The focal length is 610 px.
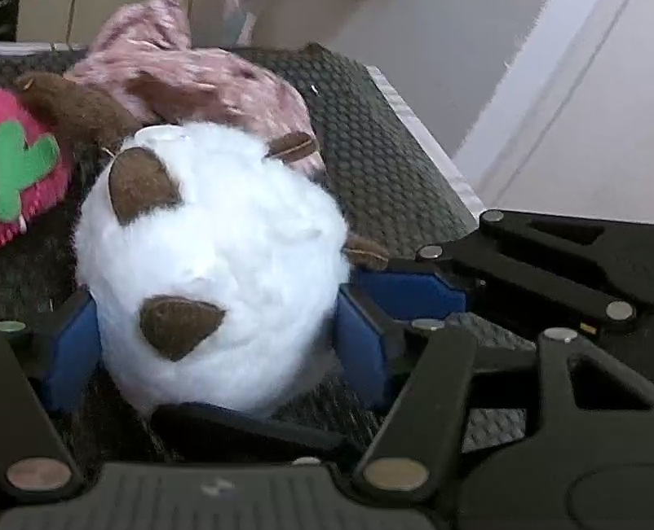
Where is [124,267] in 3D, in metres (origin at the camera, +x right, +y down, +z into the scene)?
(-0.046, 0.001, 0.135)

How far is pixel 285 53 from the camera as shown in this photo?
0.351 metres

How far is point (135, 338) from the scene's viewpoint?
13.5 centimetres

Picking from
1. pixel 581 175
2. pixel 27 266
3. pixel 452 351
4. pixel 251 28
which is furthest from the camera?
pixel 251 28

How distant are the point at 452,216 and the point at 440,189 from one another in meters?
0.024

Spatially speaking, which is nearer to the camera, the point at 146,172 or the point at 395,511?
the point at 395,511

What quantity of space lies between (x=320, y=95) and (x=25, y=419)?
0.301 meters

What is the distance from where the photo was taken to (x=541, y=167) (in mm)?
888

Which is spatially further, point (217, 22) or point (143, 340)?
point (217, 22)

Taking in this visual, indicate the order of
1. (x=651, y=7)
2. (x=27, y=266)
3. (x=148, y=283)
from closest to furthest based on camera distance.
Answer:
1. (x=148, y=283)
2. (x=27, y=266)
3. (x=651, y=7)

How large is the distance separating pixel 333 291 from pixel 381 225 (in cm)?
14.1

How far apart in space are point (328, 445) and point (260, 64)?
0.852 ft

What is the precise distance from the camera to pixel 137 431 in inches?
7.21

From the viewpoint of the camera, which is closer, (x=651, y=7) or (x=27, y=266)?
(x=27, y=266)

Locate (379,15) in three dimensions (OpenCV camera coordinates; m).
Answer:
(0.086, -0.358, 0.838)

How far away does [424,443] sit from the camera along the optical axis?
0.071 metres

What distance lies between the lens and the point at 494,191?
889 millimetres

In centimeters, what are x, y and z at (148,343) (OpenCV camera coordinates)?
(-4.0, 1.9, 13.5)

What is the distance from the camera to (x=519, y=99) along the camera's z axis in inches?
29.09

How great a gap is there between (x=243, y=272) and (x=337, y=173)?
0.174 meters

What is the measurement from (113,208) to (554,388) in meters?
0.104

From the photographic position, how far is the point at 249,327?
0.456 ft

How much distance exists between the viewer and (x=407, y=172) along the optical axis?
333 millimetres
